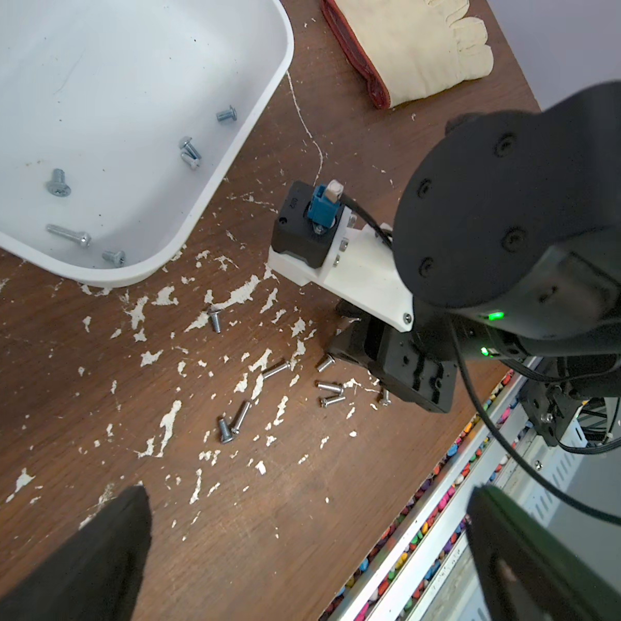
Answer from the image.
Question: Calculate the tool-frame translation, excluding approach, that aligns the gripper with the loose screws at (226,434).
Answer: 56 millimeters left, then 98 millimeters down

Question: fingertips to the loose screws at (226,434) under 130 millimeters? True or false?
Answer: false

